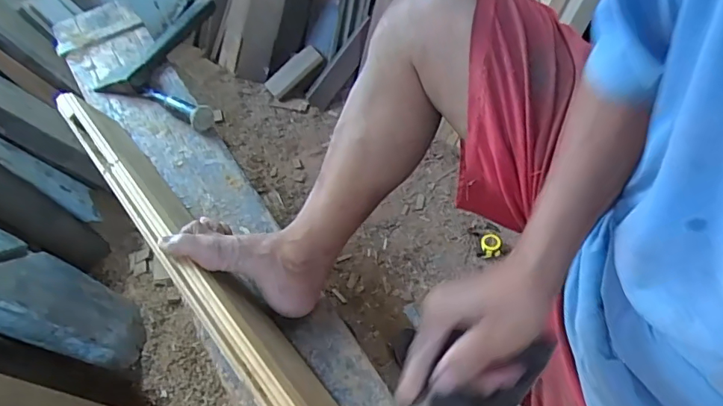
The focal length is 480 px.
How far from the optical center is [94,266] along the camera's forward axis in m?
1.265

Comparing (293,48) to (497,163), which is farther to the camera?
(293,48)

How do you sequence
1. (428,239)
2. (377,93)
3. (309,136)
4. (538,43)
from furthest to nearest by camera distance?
(309,136) → (428,239) → (377,93) → (538,43)

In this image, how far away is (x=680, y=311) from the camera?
1.071 feet

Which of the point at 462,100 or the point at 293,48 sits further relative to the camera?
the point at 293,48

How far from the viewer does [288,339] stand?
25.77 inches

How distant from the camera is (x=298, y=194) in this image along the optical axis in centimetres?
151.6

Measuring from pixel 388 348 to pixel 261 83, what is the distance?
0.987 metres

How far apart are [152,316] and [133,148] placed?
1.721 feet

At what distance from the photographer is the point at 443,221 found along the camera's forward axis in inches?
57.61

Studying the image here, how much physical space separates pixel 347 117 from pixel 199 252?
0.253 meters

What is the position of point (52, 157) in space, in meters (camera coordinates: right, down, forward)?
(-0.778, -0.114, 1.219)

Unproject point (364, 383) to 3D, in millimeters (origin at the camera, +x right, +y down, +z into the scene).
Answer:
(3, 232, 621)

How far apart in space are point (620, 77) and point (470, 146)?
18.0cm

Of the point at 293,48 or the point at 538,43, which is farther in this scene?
the point at 293,48

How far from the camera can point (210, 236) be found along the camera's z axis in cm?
62.8

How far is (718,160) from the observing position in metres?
0.256

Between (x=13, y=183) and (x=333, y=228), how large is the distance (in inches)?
35.44

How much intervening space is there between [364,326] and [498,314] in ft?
3.266

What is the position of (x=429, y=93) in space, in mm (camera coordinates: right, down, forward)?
(76, -122, 541)

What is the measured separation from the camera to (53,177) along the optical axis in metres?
1.233

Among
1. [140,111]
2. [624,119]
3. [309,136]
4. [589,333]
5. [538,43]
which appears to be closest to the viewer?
[624,119]

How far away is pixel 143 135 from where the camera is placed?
882 mm
